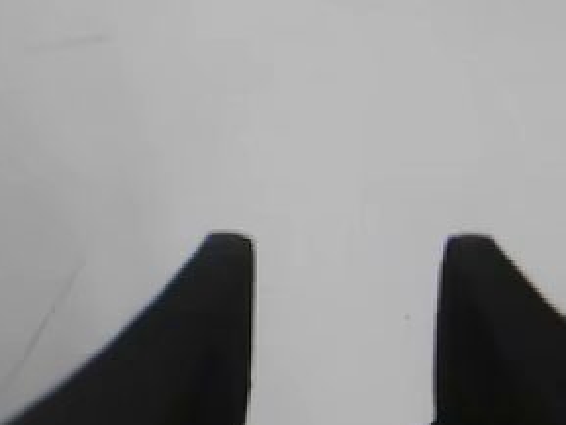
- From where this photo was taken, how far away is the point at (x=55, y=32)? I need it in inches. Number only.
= 14.9
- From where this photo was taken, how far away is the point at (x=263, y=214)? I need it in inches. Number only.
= 14.0
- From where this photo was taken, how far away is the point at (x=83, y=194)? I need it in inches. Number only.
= 13.9
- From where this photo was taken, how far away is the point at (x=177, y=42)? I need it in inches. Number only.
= 15.0
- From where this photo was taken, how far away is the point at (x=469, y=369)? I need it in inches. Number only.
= 4.0
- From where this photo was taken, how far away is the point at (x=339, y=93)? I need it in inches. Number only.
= 14.8
